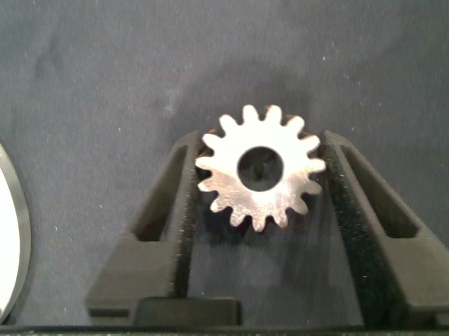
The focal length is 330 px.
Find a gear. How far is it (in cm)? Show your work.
Location: (261, 134)
Edges: (249, 105), (268, 215)
Span in the image = sqrt((268 - 249)^2 + (215 - 105)^2) = 112 px
Real span ≈ 3.8 cm
Distance from the camera = focal length * real span / span in the image = 330 * 3.8 / 112 = 11.2 cm
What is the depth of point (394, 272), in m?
0.068
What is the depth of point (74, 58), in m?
0.127
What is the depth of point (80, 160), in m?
0.132
